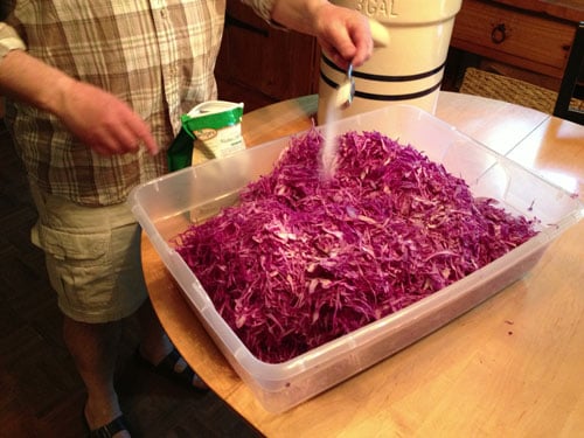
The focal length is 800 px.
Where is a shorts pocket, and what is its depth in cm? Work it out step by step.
Location: (71, 244)
Edge pixels: (32, 237), (108, 251)
Size in the image = sqrt((108 - 32)^2 + (251 - 237)^2) = 77 px
Actual size: about 17.3 cm
Depth = focal length * actual size / size in the image = 800 * 17.3 / 77 = 179.7 cm
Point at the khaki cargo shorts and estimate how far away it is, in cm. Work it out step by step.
Location: (90, 257)
Edge pixels: (33, 183), (125, 315)
Size in the image = sqrt((125 - 33)^2 + (315 - 183)^2) = 161 px
Actual size: about 36.7 cm
Depth = focal length * actual size / size in the image = 800 * 36.7 / 161 = 182.4 cm
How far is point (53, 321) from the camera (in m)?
2.487
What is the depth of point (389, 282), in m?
1.418
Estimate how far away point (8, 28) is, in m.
1.527
